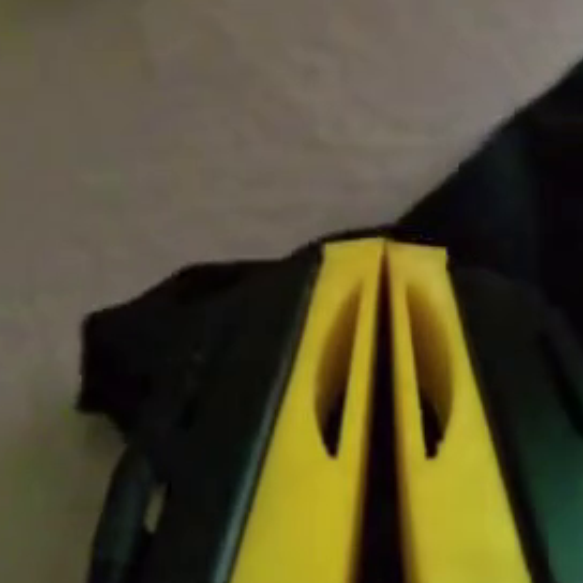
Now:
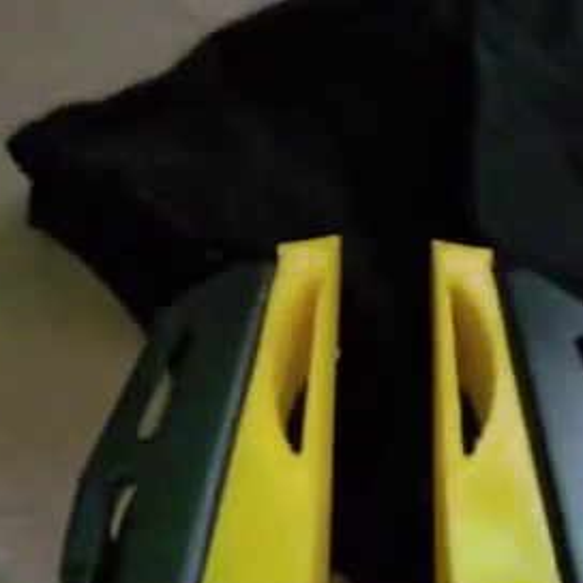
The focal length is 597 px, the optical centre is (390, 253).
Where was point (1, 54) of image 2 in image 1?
[89, 154]
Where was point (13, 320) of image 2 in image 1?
[56, 485]
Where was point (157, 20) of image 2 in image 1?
[274, 141]
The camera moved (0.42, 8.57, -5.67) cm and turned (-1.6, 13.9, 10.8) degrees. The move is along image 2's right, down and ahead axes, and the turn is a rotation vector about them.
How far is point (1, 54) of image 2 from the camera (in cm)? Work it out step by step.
Same point in image 1: (89, 154)
Lens distortion: too large to triangulate
Depth by eye ≈ 26.9 cm
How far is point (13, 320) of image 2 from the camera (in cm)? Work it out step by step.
Same point in image 1: (56, 485)
Lens distortion: too large to triangulate
Depth by eye ≈ 23.1 cm
